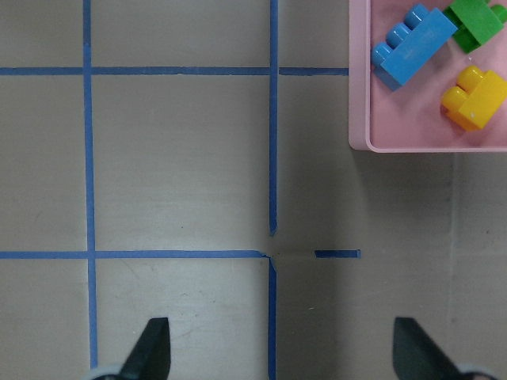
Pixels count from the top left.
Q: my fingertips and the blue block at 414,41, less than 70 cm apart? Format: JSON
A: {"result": true}
